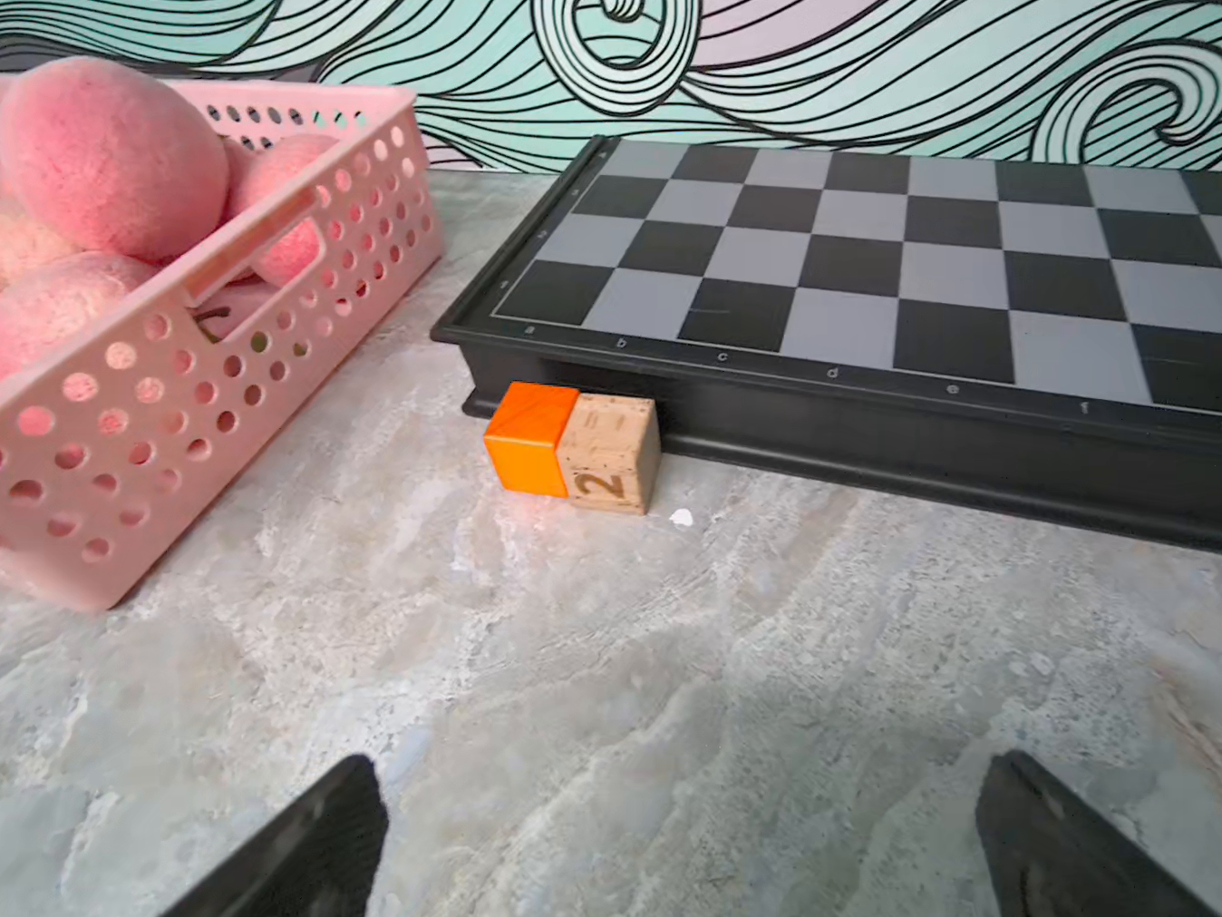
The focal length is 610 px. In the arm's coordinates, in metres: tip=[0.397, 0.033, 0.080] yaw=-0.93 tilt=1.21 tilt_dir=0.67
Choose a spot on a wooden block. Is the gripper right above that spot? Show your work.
Wooden block: at (611, 456)
Going straight down, the gripper lands at: (692, 888)
Offset right in the image ≈ -0.023 m
Offset up in the image ≈ 0.111 m
Image right, in the arm's axes = (cos(yaw), sin(yaw)) = (cos(-0.93), sin(-0.93)) = (0.598, -0.802)
Image up, in the arm's axes = (-sin(yaw), cos(yaw)) = (0.802, 0.598)
Move = offset right × image right + offset up × image up = -0.023 × (0.598, -0.802) + 0.111 × (0.802, 0.598) = (0.075, 0.085) m
Goal = tip + move = (0.397, 0.033) + (0.075, 0.085) = (0.472, 0.118) m
Length of the move = √(0.075² + 0.085²) = 0.113 m
Lined up (within 0.02 m)? 0.113 ≥ 0.02, so no
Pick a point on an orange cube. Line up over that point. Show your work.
Orange cube: at (533, 437)
Going straight down, the gripper lands at: (692, 888)
Offset right in the image ≈ -0.053 m
Offset up in the image ≈ 0.122 m
Image right, in the arm's axes = (cos(yaw), sin(yaw)) = (cos(-0.93), sin(-0.93)) = (0.598, -0.802)
Image up, in the arm's axes = (-sin(yaw), cos(yaw)) = (0.802, 0.598)
Move = offset right × image right + offset up × image up = -0.053 × (0.598, -0.802) + 0.122 × (0.802, 0.598) = (0.066, 0.115) m
Goal = tip + move = (0.397, 0.033) + (0.066, 0.115) = (0.463, 0.148) m
Length of the move = √(0.066² + 0.115²) = 0.133 m
Lined up before moving (within 0.02 m)? 0.133 ≥ 0.02, so no
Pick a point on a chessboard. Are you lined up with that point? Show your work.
Chessboard: at (998, 278)
Going straight down, the gripper lands at: (692, 888)
Offset right in the image ≈ 0.124 m
Offset up in the image ≈ 0.177 m
Image right, in the arm's axes = (cos(yaw), sin(yaw)) = (cos(-0.93), sin(-0.93)) = (0.598, -0.802)
Image up, in the arm's axes = (-sin(yaw), cos(yaw)) = (0.802, 0.598)
Move = offset right × image right + offset up × image up = 0.124 × (0.598, -0.802) + 0.177 × (0.802, 0.598) = (0.216, 0.006) m
Goal = tip + move = (0.397, 0.033) + (0.216, 0.006) = (0.613, 0.039) m
Length of the move = √(0.216² + 0.006²) = 0.216 m
Lined up (within 0.02 m)? 0.216 ≥ 0.02, so no
